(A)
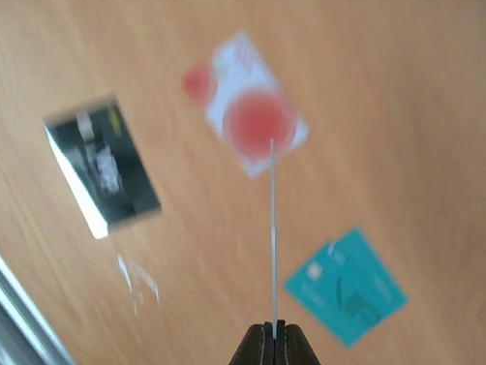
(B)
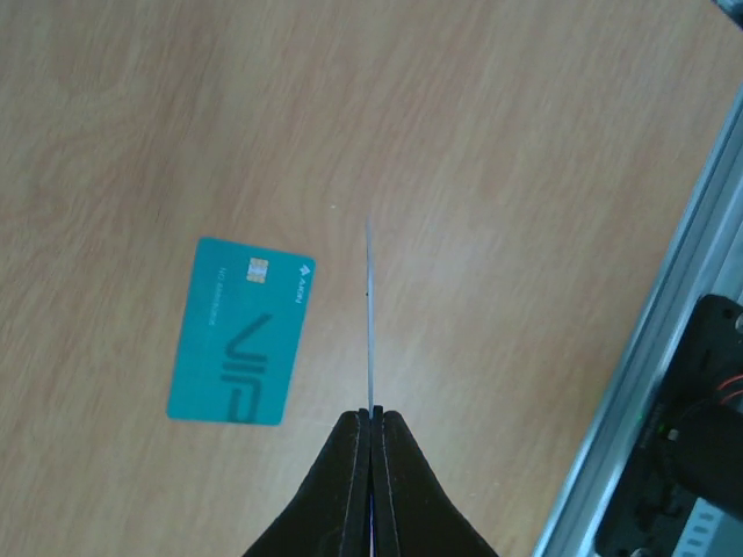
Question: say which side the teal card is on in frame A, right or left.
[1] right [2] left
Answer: 1

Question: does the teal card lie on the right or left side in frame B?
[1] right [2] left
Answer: 2

